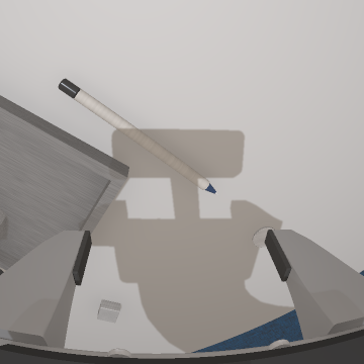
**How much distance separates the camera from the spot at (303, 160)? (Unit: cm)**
19.8 centimetres

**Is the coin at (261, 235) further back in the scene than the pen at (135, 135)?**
yes

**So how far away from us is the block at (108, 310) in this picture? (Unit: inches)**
9.6 inches

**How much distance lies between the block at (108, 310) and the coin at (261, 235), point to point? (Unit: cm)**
15.3 centimetres

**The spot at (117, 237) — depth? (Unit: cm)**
21.6 centimetres

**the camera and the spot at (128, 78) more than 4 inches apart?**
yes

